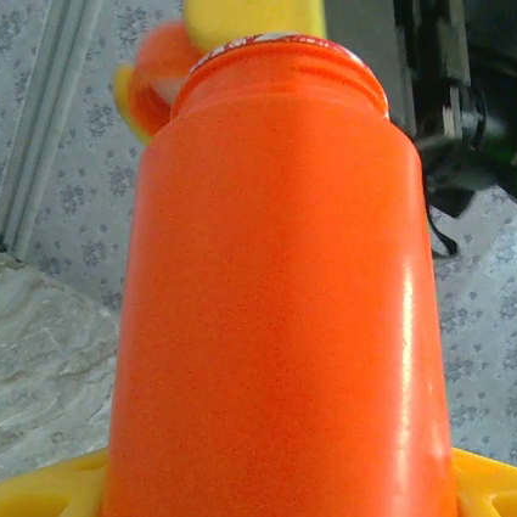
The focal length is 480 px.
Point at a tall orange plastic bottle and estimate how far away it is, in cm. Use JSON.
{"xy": [281, 438], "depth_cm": 5.5}
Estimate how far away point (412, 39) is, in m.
0.16
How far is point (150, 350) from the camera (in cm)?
6.2
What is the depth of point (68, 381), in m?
0.56
